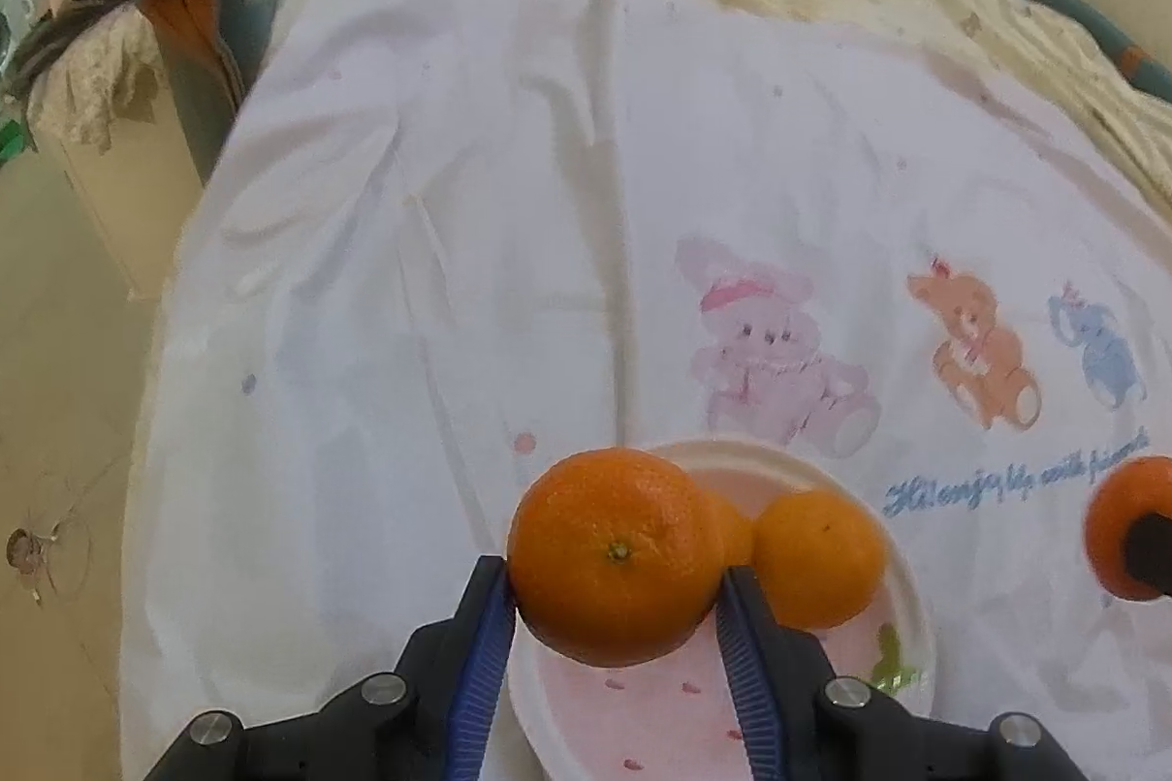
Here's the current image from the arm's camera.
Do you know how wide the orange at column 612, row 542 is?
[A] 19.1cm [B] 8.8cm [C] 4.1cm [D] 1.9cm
C
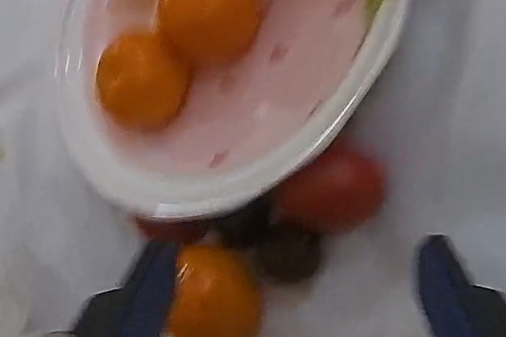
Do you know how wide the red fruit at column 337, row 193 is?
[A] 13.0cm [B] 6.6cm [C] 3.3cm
C
